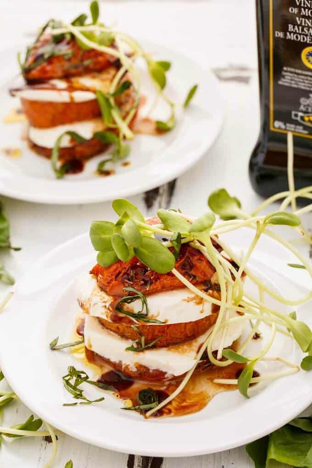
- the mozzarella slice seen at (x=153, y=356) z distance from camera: 51.6 cm
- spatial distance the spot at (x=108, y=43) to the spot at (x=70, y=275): 21.3 cm
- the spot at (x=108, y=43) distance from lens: 71.8 cm
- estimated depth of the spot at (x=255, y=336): 54.6 cm
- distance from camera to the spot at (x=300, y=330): 50.8 cm
